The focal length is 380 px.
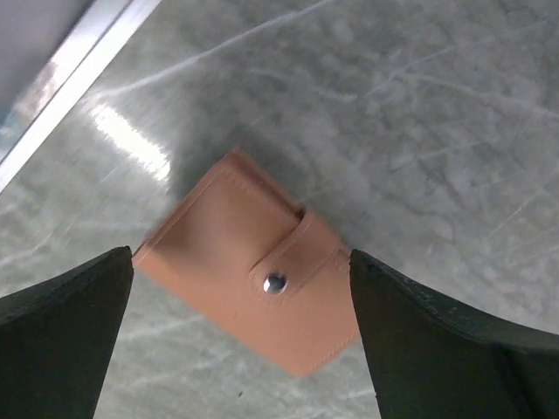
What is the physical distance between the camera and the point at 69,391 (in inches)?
3.80

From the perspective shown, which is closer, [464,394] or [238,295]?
[464,394]

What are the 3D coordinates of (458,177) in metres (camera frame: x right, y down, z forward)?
(0.081, -0.014, 0.176)

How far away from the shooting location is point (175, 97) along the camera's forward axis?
15.7cm

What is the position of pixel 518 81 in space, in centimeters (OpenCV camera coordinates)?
(9.6, -5.2, 15.8)

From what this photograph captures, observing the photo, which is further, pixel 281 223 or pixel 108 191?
pixel 108 191

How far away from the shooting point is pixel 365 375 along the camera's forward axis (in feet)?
0.764

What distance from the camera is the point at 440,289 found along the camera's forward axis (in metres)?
0.204

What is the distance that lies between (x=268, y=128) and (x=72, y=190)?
0.099 meters

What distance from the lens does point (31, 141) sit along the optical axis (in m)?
0.165

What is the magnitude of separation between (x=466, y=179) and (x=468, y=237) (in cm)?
3.2

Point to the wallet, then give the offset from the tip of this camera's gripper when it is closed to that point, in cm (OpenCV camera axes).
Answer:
(252, 270), offset (0.4, 0.7, 1.2)

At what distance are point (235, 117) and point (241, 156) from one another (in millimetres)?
20

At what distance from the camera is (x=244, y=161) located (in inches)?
6.00

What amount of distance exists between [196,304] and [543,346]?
0.466 ft

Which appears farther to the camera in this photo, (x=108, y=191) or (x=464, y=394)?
(x=108, y=191)

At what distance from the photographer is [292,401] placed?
0.243 metres

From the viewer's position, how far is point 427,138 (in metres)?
0.167
